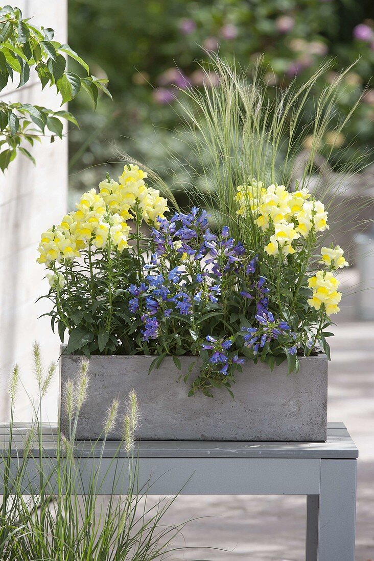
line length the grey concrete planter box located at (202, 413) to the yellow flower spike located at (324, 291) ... 32 cm
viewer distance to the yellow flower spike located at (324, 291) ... 197 cm
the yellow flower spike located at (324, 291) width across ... 6 cm
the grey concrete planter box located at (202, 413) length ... 48 cm
